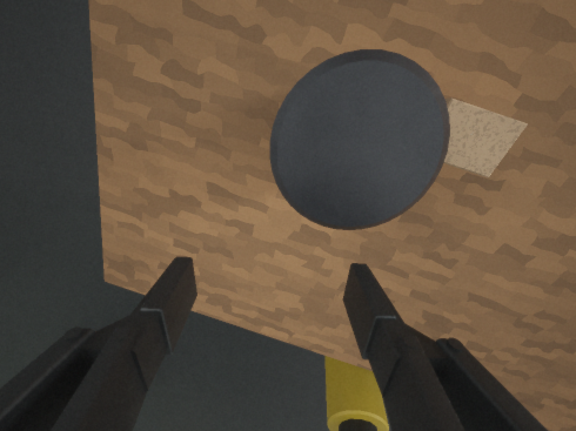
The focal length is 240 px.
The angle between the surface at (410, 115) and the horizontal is 0°.
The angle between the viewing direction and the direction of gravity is 25°.
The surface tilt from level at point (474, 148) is 0°.
